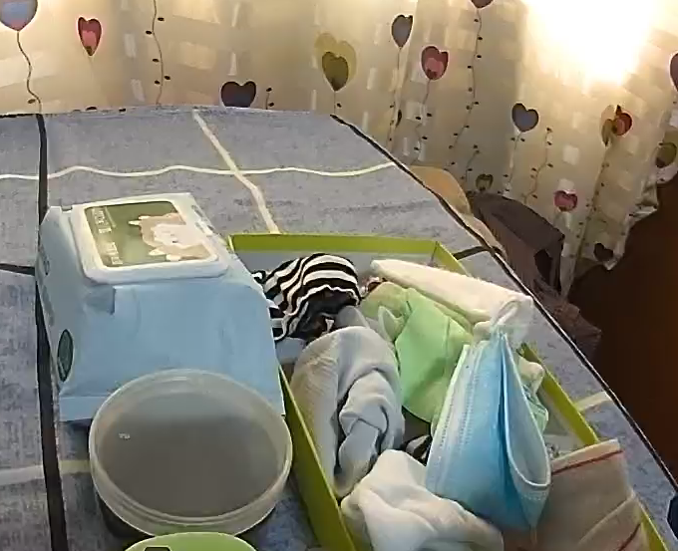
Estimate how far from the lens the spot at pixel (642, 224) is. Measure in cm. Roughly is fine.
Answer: 103 cm
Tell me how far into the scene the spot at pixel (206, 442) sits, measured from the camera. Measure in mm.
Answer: 202 mm
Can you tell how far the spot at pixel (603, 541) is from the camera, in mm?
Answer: 211 mm
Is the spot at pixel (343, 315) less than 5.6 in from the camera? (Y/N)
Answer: N
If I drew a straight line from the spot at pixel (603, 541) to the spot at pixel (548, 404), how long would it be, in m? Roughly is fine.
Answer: 0.12 m
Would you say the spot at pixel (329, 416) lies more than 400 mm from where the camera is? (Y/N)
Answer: N
